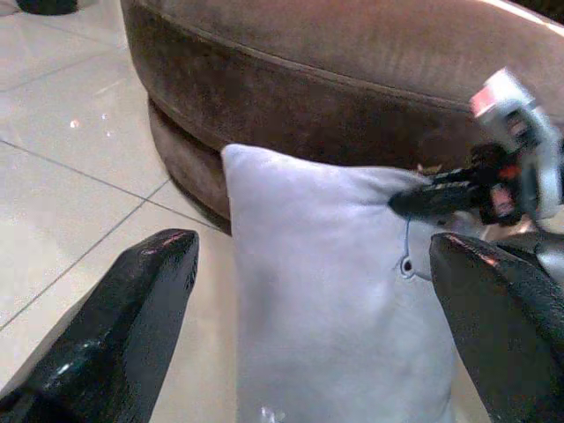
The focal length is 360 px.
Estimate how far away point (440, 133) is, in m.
0.368
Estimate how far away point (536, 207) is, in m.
0.227
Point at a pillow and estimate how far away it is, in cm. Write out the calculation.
Location: (345, 338)
Endpoints: (238, 289), (423, 278)
Size in the image = √((423 - 238)² + (289 - 278)²) = 185 px
True size ≈ 16.8 cm
Distance = focal length × true size / size in the image = 360 × 16.8 / 185 = 32.7 cm
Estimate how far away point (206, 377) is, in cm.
46.5
